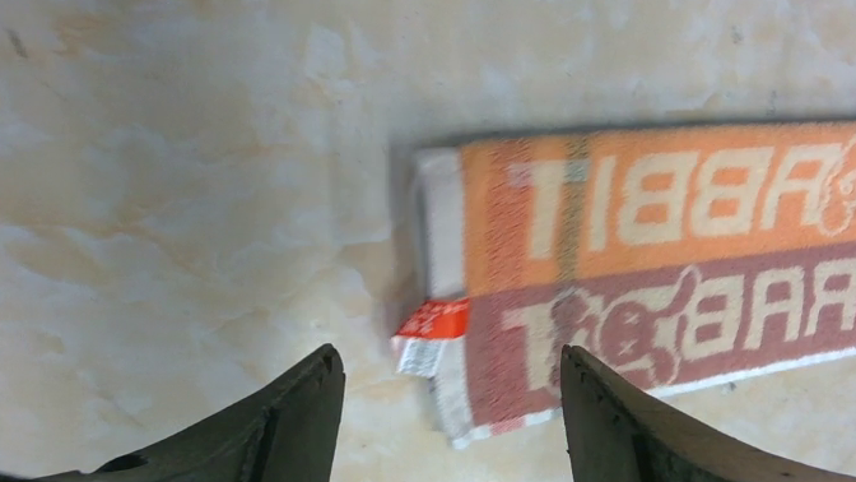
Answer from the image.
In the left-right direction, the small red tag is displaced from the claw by 0.2 inches to the left.
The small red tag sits 8.7 inches from the camera.
